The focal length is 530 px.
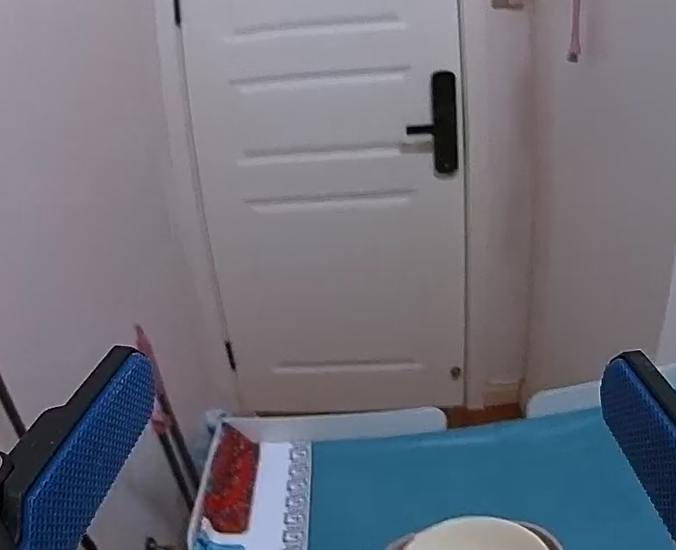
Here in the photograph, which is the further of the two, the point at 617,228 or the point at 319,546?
the point at 617,228

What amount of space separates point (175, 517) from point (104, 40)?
127.2 cm

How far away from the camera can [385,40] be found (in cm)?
132.9

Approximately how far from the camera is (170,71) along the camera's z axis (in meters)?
1.41

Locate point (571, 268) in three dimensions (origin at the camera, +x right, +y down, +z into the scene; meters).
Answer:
(0.541, -0.006, 1.146)

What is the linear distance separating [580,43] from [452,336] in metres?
1.06

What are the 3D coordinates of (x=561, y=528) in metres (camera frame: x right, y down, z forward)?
(0.222, 0.270, 0.467)

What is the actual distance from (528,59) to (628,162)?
27.07 inches

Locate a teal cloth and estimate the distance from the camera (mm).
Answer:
[467,484], 555 mm

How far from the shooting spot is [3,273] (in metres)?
0.79

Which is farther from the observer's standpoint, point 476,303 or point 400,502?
point 476,303

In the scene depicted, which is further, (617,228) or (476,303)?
(476,303)

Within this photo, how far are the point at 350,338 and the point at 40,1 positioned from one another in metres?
1.35

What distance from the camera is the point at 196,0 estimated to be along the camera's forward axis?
131.9cm

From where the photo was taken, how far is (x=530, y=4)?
1.21 metres

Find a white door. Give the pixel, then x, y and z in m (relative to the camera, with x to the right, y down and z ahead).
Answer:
[329, 61], at (-0.029, -0.584, 1.370)

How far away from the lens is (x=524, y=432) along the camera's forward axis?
607mm

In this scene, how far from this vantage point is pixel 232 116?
146.7cm

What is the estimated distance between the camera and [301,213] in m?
1.58
